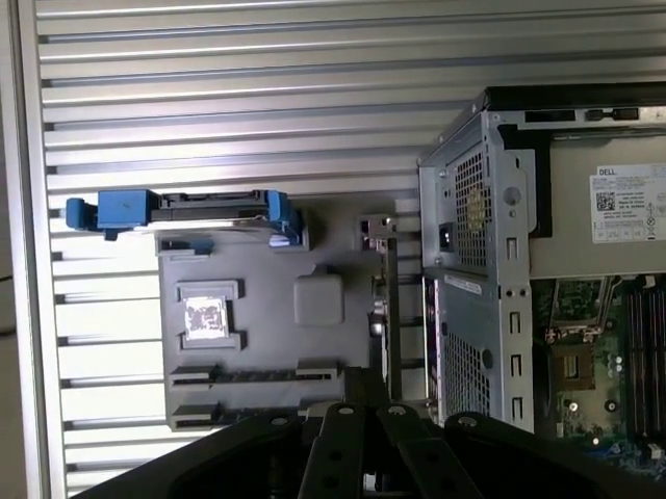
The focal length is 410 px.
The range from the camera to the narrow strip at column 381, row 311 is 30.8 cm.
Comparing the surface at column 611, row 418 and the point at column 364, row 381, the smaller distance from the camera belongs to the point at column 364, row 381.
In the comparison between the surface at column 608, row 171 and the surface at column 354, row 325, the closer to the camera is the surface at column 608, row 171.
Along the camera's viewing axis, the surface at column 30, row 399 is 37.7 cm out.
